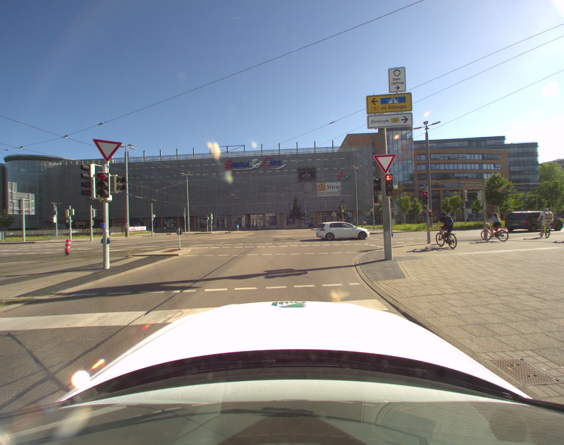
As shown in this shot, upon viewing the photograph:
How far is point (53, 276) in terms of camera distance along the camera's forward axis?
6.04 m

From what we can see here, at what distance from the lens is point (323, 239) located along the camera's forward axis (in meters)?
16.5

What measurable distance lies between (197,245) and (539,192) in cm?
4533

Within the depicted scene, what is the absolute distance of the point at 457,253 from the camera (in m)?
8.29

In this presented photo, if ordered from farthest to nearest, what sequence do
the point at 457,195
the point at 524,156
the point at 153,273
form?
the point at 524,156 → the point at 457,195 → the point at 153,273

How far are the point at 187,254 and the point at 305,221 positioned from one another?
53.8 m

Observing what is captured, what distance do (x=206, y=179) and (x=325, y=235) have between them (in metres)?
56.7

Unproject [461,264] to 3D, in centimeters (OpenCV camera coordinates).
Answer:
(533, 129, 641)

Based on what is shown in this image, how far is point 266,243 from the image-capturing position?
49.2ft

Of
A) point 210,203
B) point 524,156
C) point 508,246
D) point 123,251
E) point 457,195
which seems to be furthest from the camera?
point 524,156

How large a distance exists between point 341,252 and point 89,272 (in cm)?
968

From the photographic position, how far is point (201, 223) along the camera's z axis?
64704 mm

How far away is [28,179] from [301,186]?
86.0 meters

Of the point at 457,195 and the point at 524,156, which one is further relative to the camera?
the point at 524,156

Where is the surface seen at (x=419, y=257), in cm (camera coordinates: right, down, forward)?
(500, 135, 790)

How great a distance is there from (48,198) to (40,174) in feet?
25.2

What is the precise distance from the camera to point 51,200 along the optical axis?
225 ft

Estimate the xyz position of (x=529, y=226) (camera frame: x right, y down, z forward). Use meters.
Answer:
(21.20, 0.44, 18.40)

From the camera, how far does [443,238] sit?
1046 cm

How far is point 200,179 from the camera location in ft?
211

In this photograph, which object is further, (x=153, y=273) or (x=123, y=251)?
(x=123, y=251)

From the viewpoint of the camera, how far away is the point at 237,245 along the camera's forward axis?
541 inches

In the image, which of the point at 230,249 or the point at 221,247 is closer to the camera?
the point at 230,249
